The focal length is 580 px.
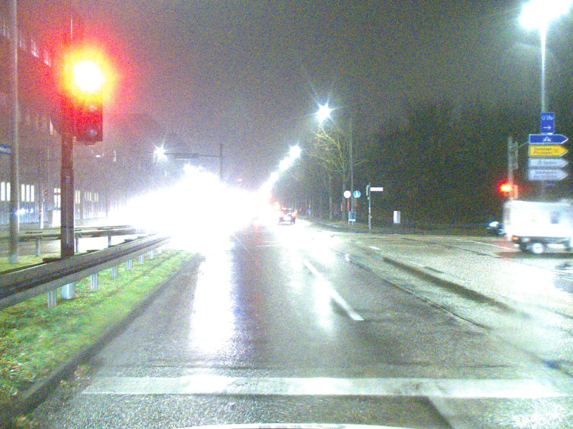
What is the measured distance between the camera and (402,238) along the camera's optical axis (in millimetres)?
28509

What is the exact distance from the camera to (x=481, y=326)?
26.0 ft

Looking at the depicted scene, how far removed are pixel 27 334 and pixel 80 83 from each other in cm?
409

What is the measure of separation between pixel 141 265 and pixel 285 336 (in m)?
6.51

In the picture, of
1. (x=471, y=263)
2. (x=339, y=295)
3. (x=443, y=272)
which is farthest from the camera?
(x=471, y=263)

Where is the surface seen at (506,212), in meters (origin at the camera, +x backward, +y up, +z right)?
(-20.41, 0.07, 7.68)

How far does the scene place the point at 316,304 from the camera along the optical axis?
380 inches

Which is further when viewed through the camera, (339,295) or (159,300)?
(339,295)

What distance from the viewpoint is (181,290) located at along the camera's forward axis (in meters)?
11.1

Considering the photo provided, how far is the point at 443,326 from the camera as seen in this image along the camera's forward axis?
310 inches

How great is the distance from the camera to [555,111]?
86.2 feet

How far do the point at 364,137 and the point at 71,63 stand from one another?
5191cm

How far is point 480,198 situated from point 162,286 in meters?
47.0

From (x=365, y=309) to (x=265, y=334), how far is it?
2.38 metres

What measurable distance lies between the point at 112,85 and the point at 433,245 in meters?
17.8

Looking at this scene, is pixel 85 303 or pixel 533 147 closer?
pixel 85 303

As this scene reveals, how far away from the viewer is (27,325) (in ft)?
21.0

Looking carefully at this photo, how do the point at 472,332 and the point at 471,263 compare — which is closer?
the point at 472,332

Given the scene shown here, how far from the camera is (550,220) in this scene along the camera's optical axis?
19756 millimetres

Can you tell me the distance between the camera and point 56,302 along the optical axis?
7.39 meters

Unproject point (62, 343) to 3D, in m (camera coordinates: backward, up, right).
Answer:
(-5.66, -1.22, -2.21)

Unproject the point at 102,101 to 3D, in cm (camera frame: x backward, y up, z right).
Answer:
(-851, 160, -273)

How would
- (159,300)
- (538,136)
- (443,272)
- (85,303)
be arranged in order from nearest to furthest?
(85,303), (159,300), (443,272), (538,136)
